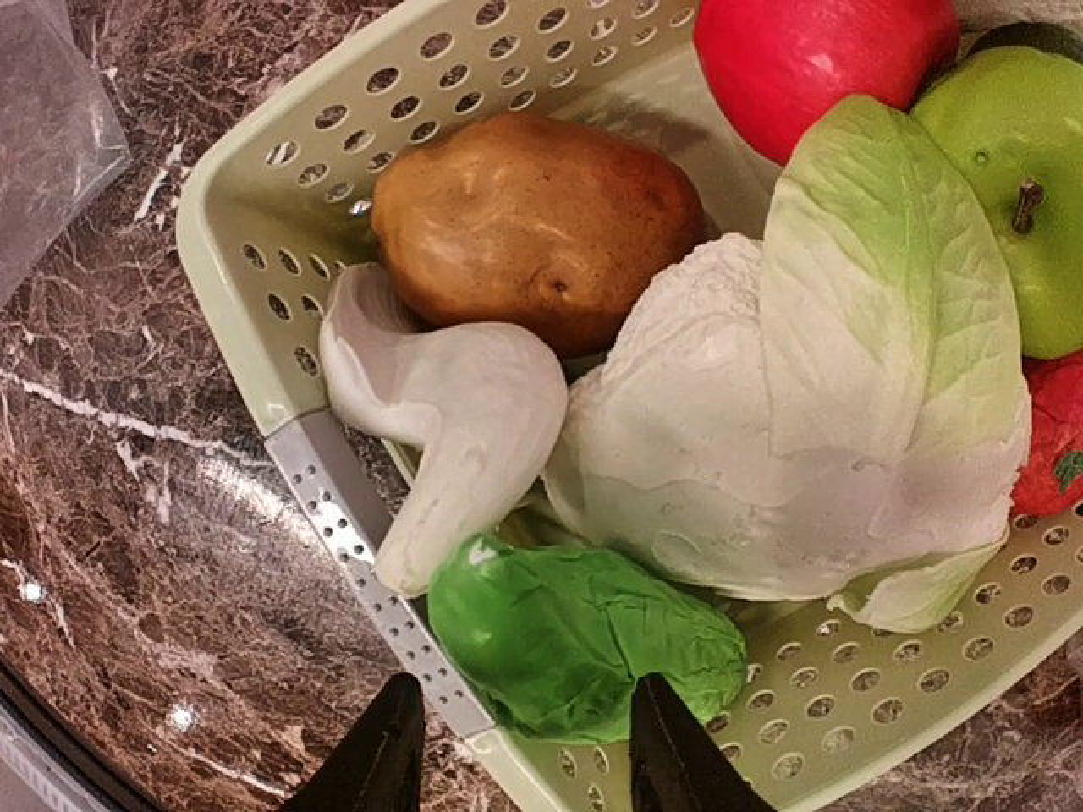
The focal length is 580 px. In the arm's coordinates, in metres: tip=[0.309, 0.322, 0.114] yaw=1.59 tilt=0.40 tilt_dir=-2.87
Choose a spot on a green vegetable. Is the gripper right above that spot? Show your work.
Green vegetable: at (554, 630)
Spot straight below the gripper: (527, 701)
Error right in the image ≈ 0.005 m
Error up in the image ≈ 0.016 m
Image right, in the arm's axes = (cos(yaw), sin(yaw)) = (cos(1.59), sin(1.59)) = (-0.019, 1.000)
Image up, in the arm's axes = (-sin(yaw), cos(yaw)) = (-1.000, -0.019)
Move = error right · image right + error up · image up = 0.005 · (-0.019, 1.000) + 0.016 · (-1.000, -0.019) = (-0.016, 0.005) m
Goal = tip + move = (0.309, 0.322) + (-0.016, 0.005) = (0.293, 0.327) m
Distance to move = √((-0.016)² + 0.005²) = 0.017 m
Lined up (within 0.02 m)? 0.017 < 0.02, so yes
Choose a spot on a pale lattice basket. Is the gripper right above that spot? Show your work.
Pale lattice basket: at (843, 701)
Spot straight below the gripper: (527, 701)
Error right in the image ≈ 0.082 m
Error up in the image ≈ -0.032 m
Image right, in the arm's axes = (cos(yaw), sin(yaw)) = (cos(1.59), sin(1.59)) = (-0.019, 1.000)
Image up, in the arm's axes = (-sin(yaw), cos(yaw)) = (-1.000, -0.019)
Move = error right · image right + error up · image up = 0.082 · (-0.019, 1.000) + (-0.032) · (-1.000, -0.019) = (0.030, 0.083) m
Goal = tip + move = (0.309, 0.322) + (0.030, 0.083) = (0.339, 0.405) m
Distance to move = √(0.030² + 0.083²) = 0.088 m
Lined up (within 0.02 m)? 0.088 ≥ 0.02, so no
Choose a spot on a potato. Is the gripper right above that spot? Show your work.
Potato: at (528, 220)
Spot straight below the gripper: (527, 701)
Error right in the image ≈ -0.003 m
Error up in the image ≈ 0.092 m
Image right, in the arm's axes = (cos(yaw), sin(yaw)) = (cos(1.59), sin(1.59)) = (-0.019, 1.000)
Image up, in the arm's axes = (-sin(yaw), cos(yaw)) = (-1.000, -0.019)
Move = error right · image right + error up · image up = -0.003 · (-0.019, 1.000) + 0.092 · (-1.000, -0.019) = (-0.092, -0.005) m
Goal = tip + move = (0.309, 0.322) + (-0.092, -0.005) = (0.217, 0.317) m
Distance to move = √((-0.092)² + (-0.005)²) = 0.092 m
Lined up (within 0.02 m)? 0.092 ≥ 0.02, so no
